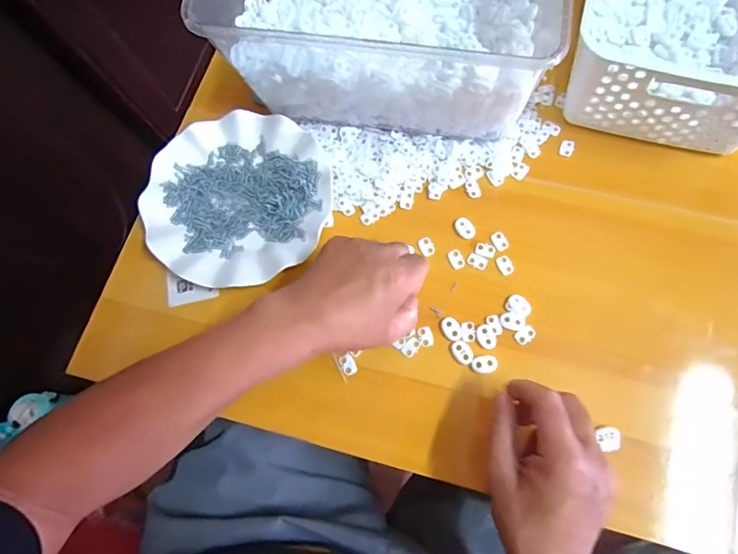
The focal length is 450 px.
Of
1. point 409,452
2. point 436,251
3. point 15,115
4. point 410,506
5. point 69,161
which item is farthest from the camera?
point 69,161

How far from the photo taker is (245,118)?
0.477 meters

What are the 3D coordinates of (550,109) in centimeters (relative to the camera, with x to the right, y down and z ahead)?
(19.5, -17.9, 46.4)

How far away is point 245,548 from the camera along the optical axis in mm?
429

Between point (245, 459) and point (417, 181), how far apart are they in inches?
13.24

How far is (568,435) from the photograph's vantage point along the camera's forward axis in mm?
289

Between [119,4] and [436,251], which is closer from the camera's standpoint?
[436,251]

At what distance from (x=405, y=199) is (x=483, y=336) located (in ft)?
0.514

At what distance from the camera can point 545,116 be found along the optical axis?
463mm

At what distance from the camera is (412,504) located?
0.479 metres

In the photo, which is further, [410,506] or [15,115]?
[15,115]

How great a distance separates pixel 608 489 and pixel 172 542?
1.278 feet

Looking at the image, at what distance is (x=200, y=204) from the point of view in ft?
1.531

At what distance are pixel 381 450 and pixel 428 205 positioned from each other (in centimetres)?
23.6

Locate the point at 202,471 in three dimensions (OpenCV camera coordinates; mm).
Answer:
(-165, 194, 464)

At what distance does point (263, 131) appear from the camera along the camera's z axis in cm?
47.7

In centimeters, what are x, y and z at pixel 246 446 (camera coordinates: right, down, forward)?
(-12.6, 17.6, 47.9)

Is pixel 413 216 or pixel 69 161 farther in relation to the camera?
pixel 69 161

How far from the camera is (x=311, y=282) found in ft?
1.136

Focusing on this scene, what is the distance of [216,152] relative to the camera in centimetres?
48.1

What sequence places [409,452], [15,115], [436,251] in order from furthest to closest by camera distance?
[15,115], [436,251], [409,452]

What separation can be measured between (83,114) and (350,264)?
0.677 metres

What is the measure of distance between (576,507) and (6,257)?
2.838 feet
